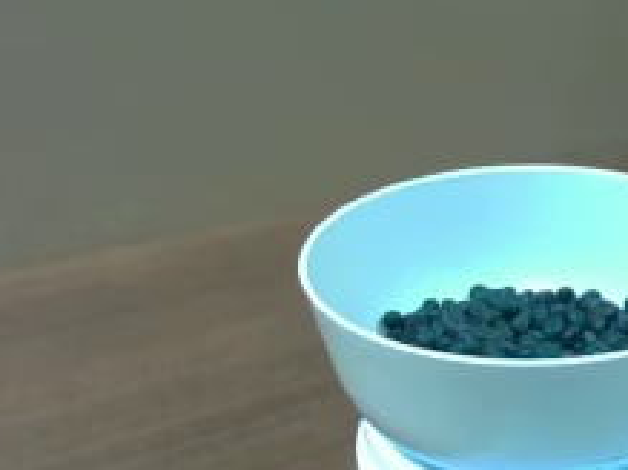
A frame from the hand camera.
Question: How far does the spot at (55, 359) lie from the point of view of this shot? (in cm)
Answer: 51.0 cm

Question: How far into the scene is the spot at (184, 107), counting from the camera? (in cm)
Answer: 62.1 cm

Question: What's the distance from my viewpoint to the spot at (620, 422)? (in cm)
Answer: 27.3 cm

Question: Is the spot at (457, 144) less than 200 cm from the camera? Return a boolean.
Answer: true

